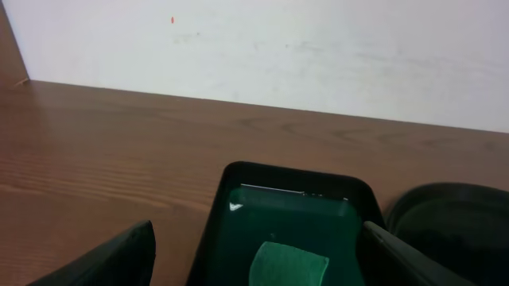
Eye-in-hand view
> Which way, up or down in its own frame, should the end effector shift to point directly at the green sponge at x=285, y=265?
It's down.
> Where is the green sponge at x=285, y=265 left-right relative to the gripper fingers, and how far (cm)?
My estimate is 2.7cm to the right.
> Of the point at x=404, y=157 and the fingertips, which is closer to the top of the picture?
The point at x=404, y=157 is closer to the top edge than the fingertips.
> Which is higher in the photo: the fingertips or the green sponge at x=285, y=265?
In the photo, the fingertips appear higher than the green sponge at x=285, y=265.
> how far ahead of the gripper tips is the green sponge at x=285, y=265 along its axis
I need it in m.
Roughly 0.090m.
